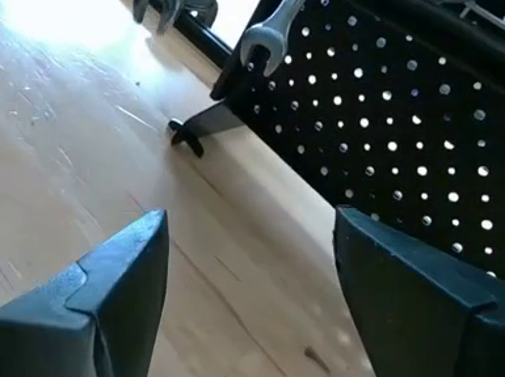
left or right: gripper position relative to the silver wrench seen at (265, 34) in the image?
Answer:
Left
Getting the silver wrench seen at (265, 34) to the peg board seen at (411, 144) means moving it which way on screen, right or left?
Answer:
Right
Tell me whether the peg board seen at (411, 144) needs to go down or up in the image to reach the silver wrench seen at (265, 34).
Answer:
Up
